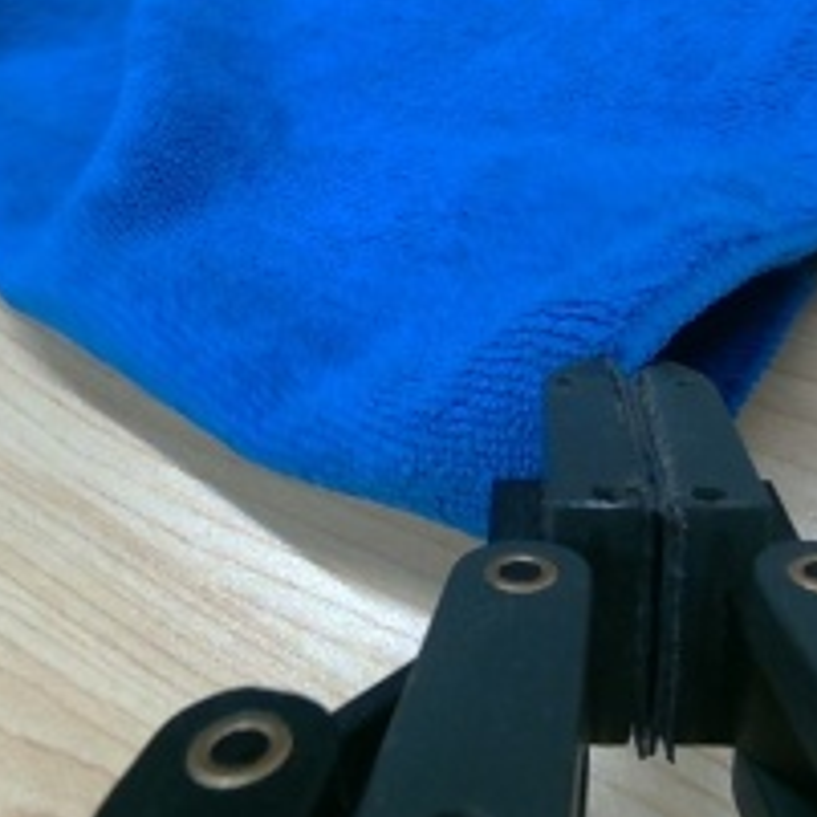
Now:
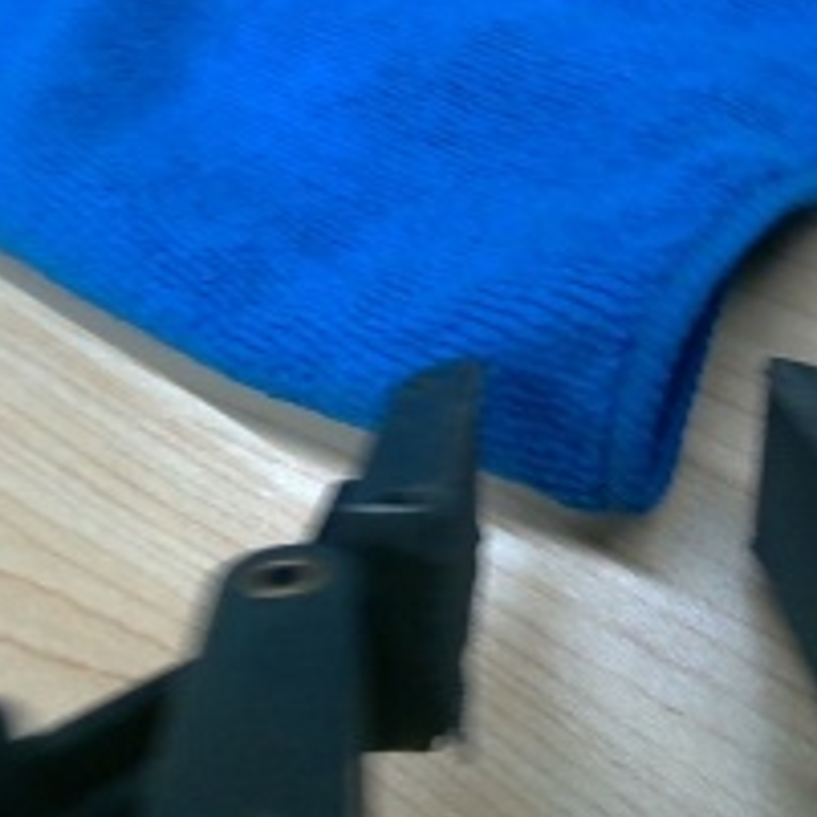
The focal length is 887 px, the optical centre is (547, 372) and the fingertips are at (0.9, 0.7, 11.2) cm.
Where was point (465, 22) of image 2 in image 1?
[473, 162]
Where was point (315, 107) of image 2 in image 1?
[335, 241]
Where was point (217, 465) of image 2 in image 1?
[248, 633]
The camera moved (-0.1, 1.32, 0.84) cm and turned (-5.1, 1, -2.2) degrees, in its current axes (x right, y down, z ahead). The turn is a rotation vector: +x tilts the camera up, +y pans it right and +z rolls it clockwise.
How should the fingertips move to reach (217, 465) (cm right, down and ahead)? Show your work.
In image 1: (248, 633)
Lens distortion: small
Without the rotation = (248, 633) rotated by (5.1, -1, 2.2) degrees = (229, 539)
Shift in y = 539 - 465 = 74 px
Pixels from centre = 539 - 372 = 167 px
Depth = (focal length × move down - pixels from centre × move ahead) / shift = (887 × 1.32 - 167 × 0.84) / 74 = (1170.84 - 140.28) / 74 = 1030.56 / 74 = 13.9 cm
Right of the camera = (x - centre x) × depth / focal length = (217 - 547) × 13.9 / 887 = -5.2 cm
Down from the camera = (y - centre y) × depth / focal length = (465 - 372) × 13.9 / 887 = 1.5 cm
Offset = (right, down, depth) - fingertips = (-5.2, 1.5, 13.9) - (0.9, 0.7, 11.2) = (-6.1, 0.8, 2.7) cm
Is that point where the fingertips would close? no
